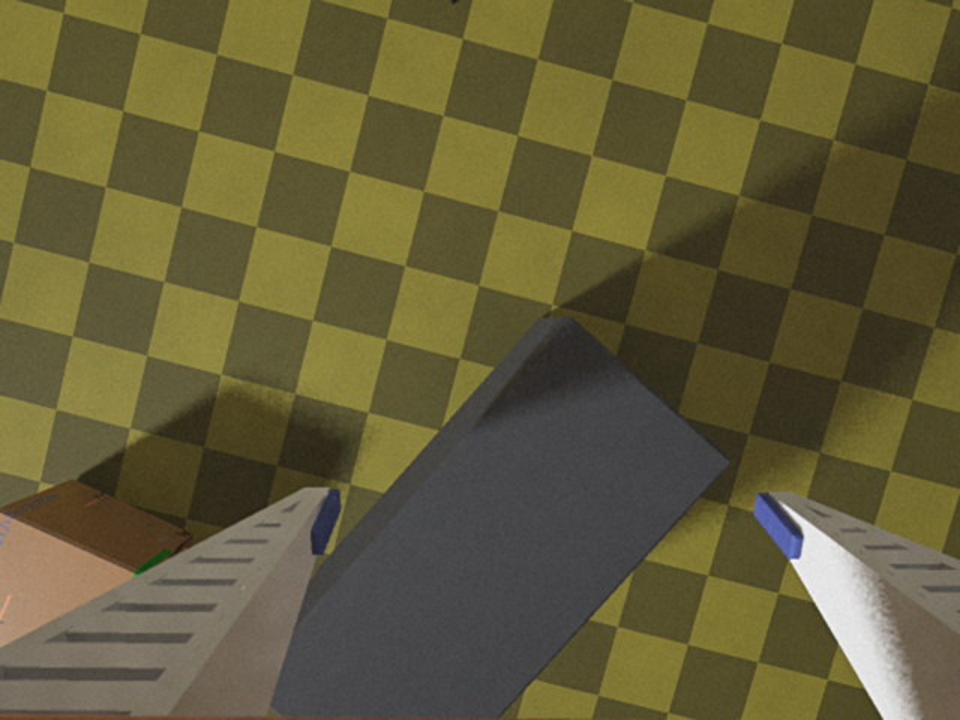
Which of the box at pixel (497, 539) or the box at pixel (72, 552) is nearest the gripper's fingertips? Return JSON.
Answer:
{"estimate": "box at pixel (497, 539)"}
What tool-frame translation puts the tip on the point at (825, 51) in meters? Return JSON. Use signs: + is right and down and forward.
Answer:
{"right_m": 0.088, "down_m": -0.089, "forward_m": 0.100}
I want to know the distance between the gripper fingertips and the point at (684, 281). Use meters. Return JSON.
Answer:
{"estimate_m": 0.100}
